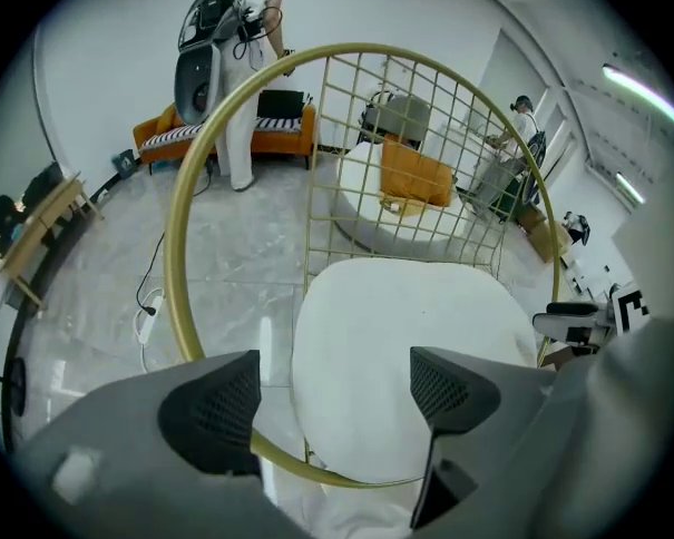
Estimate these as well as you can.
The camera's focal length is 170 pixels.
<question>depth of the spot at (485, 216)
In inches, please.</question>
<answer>76.8</answer>
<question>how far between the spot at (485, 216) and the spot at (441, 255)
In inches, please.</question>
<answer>76.4</answer>
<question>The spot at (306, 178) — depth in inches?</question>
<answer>53.9</answer>
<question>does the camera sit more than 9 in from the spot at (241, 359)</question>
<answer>no</answer>
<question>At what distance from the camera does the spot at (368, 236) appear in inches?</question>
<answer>35.3</answer>
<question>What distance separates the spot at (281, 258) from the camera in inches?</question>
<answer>33.3</answer>
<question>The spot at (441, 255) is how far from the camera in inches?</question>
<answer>37.9</answer>
